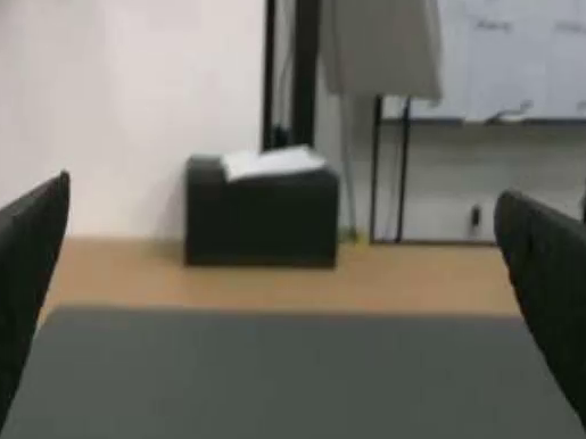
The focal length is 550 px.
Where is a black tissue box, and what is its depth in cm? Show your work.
Location: (261, 209)
Endpoints: (185, 205), (339, 208)
Size in the image = √((339 - 185)² + (208 - 205)²) = 154 px
Real size ≈ 20.4 cm
Distance = focal length × real size / size in the image = 550 × 20.4 / 154 = 72.9 cm
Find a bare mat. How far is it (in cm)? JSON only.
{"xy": [285, 435], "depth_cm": 40.2}
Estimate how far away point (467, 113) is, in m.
2.893
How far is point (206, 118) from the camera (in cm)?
83.0
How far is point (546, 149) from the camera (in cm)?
312.3
